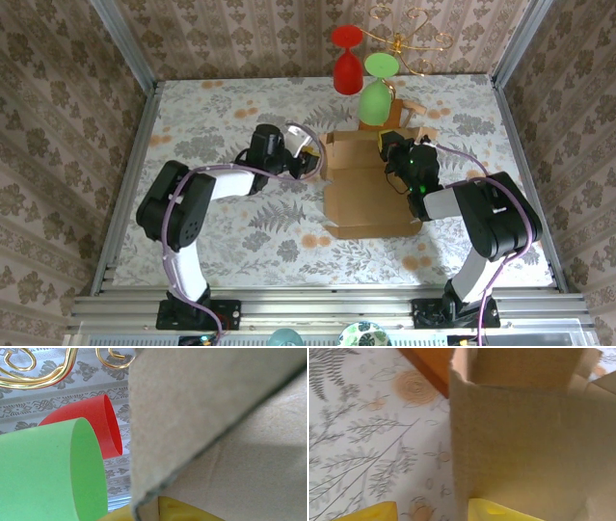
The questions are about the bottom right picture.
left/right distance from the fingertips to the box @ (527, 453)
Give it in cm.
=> right 2.7 cm
